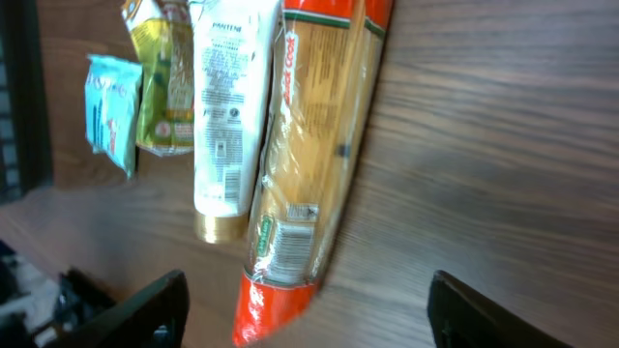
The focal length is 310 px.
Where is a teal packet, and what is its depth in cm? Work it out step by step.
Pixel: (114, 73)
Opposite edges: (108, 155), (115, 58)
Size in the image = √((115 - 108)² + (155 - 58)²) = 97 px
Physical size ≈ 10.9 cm
Distance = focal length × physical size / size in the image = 310 × 10.9 / 97 = 34.8 cm
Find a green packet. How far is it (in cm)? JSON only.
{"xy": [158, 22], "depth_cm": 25.0}
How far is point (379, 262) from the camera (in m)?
0.242
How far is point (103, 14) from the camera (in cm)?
36.6
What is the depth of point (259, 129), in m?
0.265
